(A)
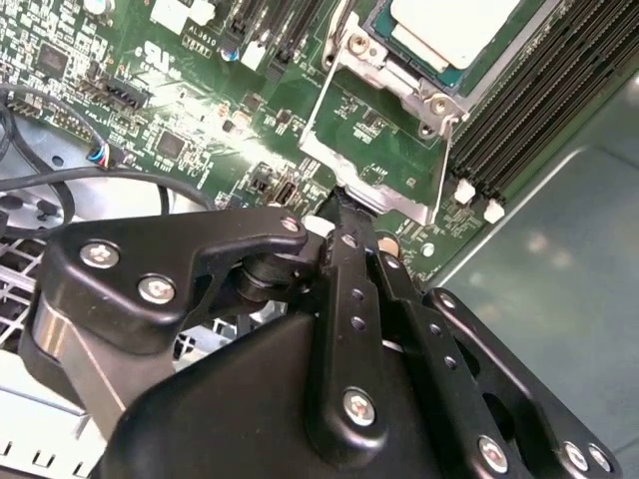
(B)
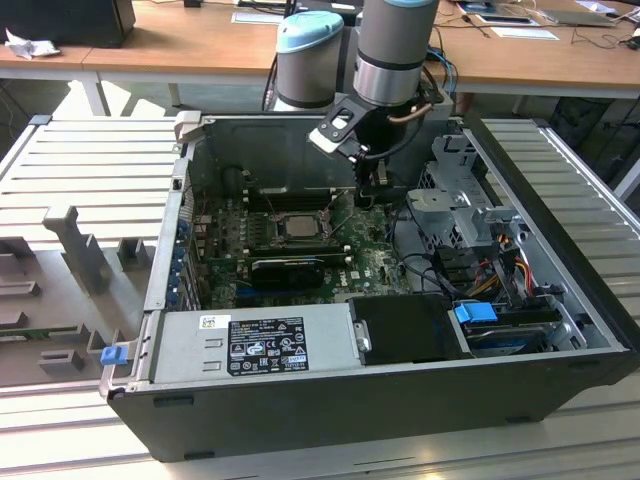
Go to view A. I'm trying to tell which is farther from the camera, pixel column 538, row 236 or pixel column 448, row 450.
pixel column 538, row 236
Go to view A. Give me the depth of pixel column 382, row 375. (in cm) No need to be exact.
7
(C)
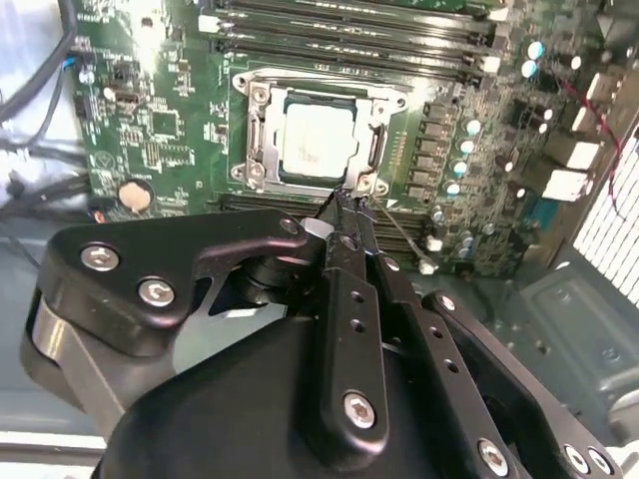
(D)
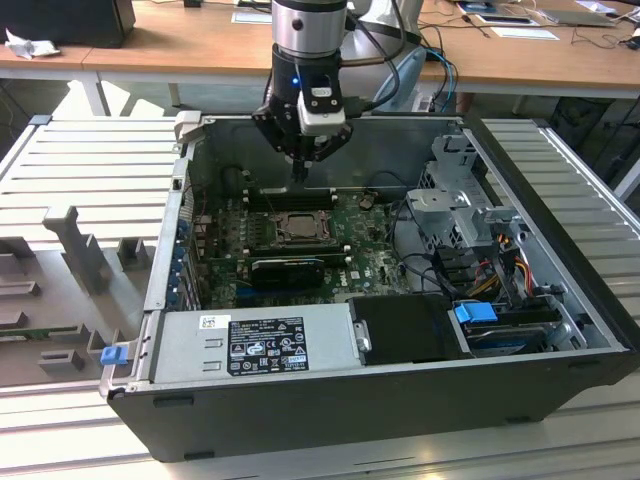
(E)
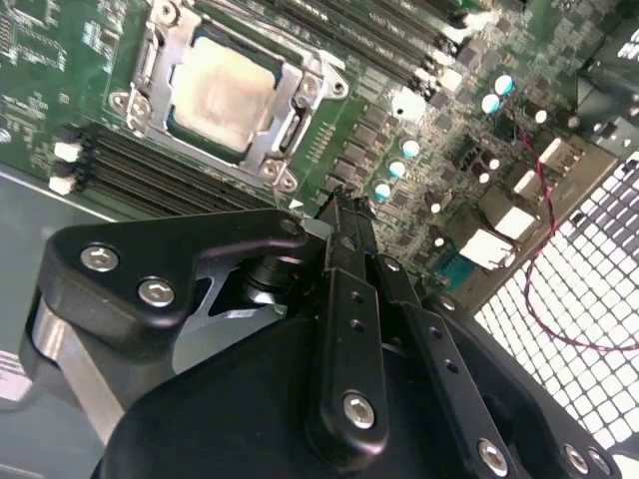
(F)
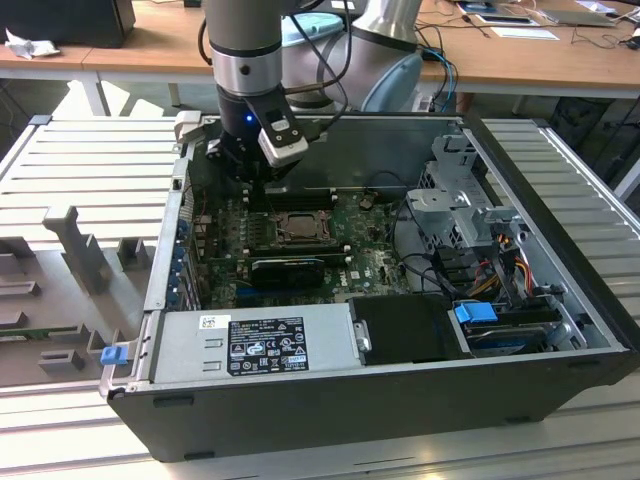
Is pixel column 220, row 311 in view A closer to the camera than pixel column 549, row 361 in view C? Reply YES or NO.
YES.
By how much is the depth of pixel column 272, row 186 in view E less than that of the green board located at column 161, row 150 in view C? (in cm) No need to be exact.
3
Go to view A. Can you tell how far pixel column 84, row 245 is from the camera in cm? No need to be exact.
7
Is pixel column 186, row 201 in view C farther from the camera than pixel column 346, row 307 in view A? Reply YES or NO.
YES.
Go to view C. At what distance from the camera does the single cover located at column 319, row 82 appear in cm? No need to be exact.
22
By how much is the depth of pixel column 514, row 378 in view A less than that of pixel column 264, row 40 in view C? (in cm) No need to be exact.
12
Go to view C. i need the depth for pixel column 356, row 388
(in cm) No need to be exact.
7
